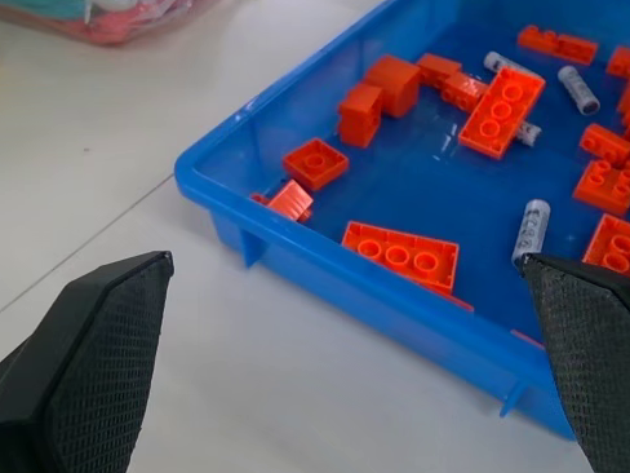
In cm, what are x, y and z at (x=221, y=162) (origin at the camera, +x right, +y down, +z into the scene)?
(-4.7, -3.7, 25.5)

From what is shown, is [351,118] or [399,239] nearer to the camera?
[399,239]

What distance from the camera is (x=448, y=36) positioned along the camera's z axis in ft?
1.383

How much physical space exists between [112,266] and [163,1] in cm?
36.2

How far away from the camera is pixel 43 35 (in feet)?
1.397

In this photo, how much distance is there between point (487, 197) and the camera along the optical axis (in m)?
0.298

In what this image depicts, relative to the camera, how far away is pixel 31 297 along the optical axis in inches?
10.02

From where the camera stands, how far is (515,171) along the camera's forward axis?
0.314m

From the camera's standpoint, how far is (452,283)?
246 millimetres

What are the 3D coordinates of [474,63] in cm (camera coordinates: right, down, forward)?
(12.3, -13.4, 39.4)

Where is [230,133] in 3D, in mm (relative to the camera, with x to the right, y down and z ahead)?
(-42, -51, 253)

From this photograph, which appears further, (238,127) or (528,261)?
(238,127)

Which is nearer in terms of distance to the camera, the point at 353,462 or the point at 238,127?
the point at 353,462

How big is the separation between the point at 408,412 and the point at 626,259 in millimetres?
136

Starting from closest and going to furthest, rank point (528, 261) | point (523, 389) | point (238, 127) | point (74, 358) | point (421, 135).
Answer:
point (74, 358) < point (528, 261) < point (523, 389) < point (238, 127) < point (421, 135)

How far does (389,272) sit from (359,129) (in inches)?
5.63

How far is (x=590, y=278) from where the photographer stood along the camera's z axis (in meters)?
0.081

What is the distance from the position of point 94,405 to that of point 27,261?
24.0 centimetres

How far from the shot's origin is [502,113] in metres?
0.325

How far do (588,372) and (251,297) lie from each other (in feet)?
0.623

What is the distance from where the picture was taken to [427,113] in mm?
352

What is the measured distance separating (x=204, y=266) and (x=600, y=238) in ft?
0.681

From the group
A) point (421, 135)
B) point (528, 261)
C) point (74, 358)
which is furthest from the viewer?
point (421, 135)
